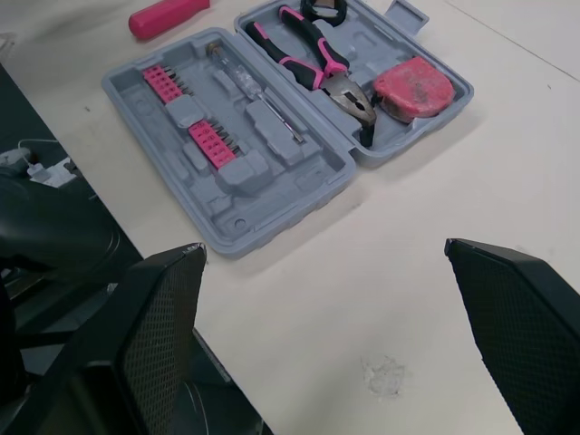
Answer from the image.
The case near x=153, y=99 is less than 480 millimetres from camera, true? Yes
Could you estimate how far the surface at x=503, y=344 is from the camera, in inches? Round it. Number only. 3
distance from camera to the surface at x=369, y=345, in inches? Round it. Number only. 9
